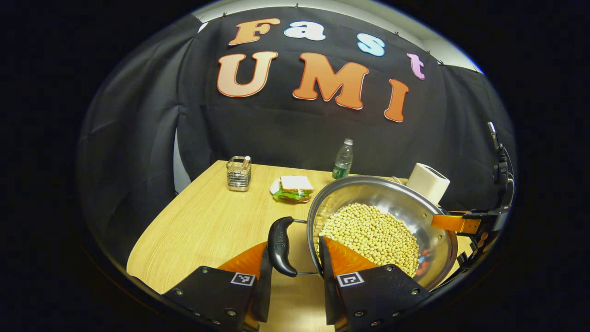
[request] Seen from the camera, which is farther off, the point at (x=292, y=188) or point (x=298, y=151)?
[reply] point (x=298, y=151)
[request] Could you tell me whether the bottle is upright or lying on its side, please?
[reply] Upright
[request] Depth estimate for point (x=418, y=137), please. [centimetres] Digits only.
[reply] 66.0
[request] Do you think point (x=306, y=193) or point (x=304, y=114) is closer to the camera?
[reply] point (x=306, y=193)
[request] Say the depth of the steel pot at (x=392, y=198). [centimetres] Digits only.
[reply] 25.8
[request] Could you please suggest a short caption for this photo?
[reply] Robot gripper at a pot of beans
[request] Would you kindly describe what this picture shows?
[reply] A fisheye view shows a gripper with orange fingers by a metal pot of pale, round beans on a wooden table, with a sandwich and a bottle nearby and colourful letters on a black curtain behind.
